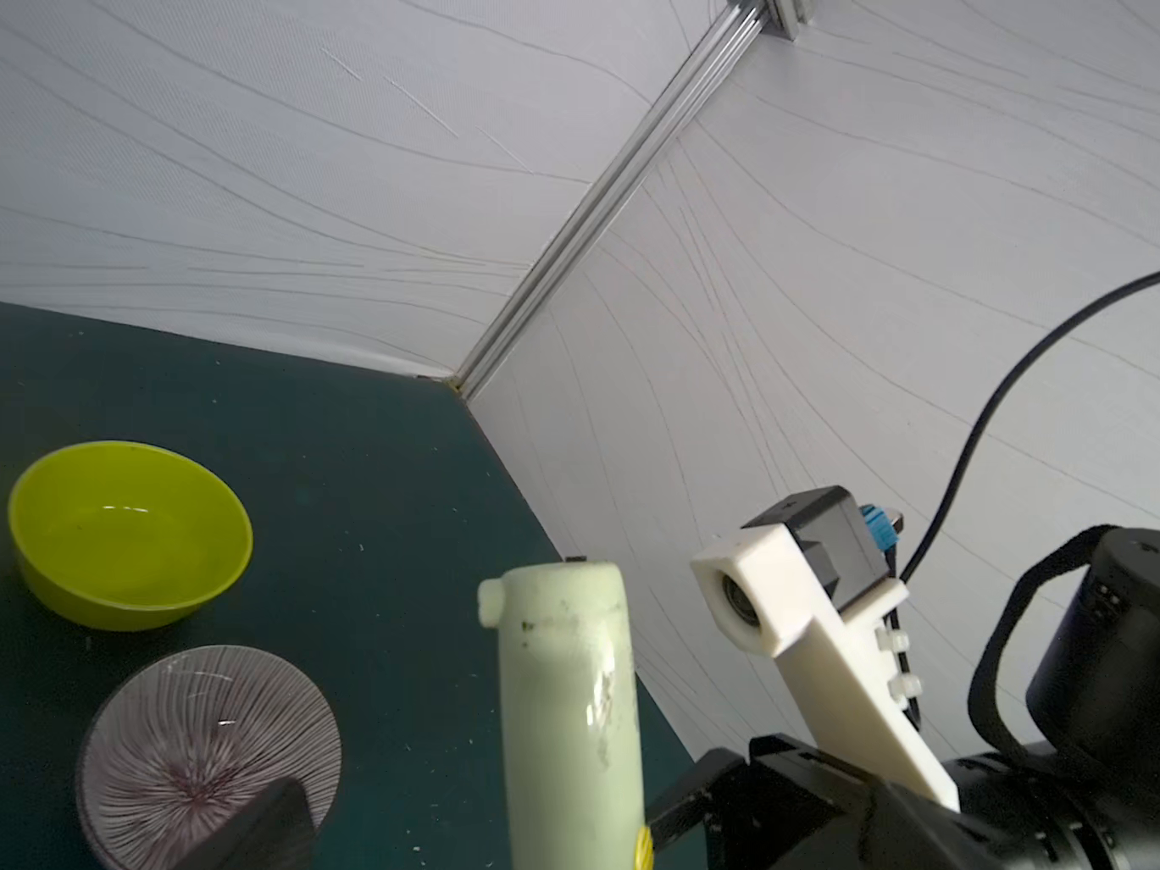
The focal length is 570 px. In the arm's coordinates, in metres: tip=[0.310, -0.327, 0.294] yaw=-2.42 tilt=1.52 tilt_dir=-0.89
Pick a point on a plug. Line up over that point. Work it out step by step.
Plug: pixel (559, 586)
Going straight down, the gripper lands: below the picture
Offset right in the picture ≈ -0.007 m
Offset up in the picture ≈ 0.051 m
Picture right, in the arm's axes = (cos(yaw), sin(yaw)) = (cos(-2.42), sin(-2.42)) = (-0.751, -0.661)
Picture up, in the arm's axes = (-sin(yaw), cos(yaw)) = (0.661, -0.751)
Move = offset right × picture right + offset up × picture up = -0.007 × (-0.751, -0.661) + 0.051 × (0.661, -0.751) = (0.039, -0.034) m
Goal = tip + move = (0.310, -0.327) + (0.039, -0.034) = (0.349, -0.361) m
Distance to move = √(0.039² + (-0.034)²) = 0.052 m
Already lined up (within 0.02 m)? 0.052 ≥ 0.02, so no
